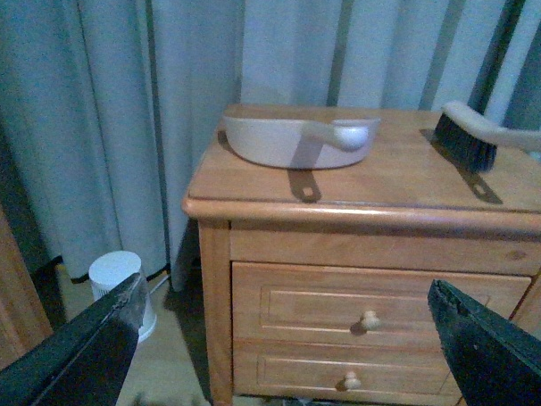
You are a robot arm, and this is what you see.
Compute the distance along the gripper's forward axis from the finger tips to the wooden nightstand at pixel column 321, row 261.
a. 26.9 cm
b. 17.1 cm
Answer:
a
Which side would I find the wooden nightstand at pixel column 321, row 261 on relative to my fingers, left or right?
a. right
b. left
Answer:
a
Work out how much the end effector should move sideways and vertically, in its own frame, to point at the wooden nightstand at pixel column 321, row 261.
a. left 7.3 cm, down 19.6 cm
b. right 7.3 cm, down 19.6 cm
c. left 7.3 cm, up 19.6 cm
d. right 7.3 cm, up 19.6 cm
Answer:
b
